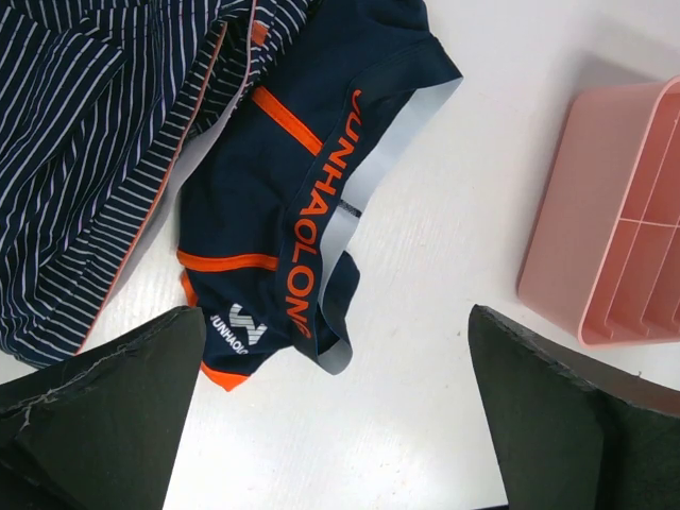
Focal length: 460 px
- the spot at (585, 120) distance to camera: 413 mm
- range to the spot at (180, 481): 368 mm
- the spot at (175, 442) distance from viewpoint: 125 mm
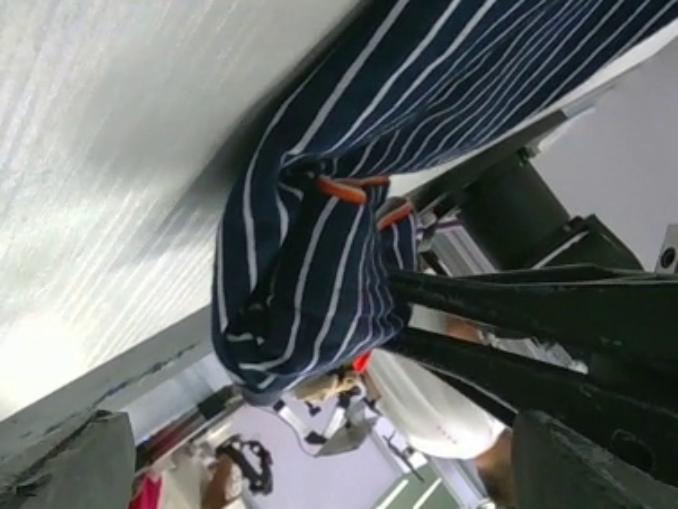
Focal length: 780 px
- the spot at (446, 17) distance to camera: 134 mm
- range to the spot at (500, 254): 528 mm
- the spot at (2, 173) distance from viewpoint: 100 mm
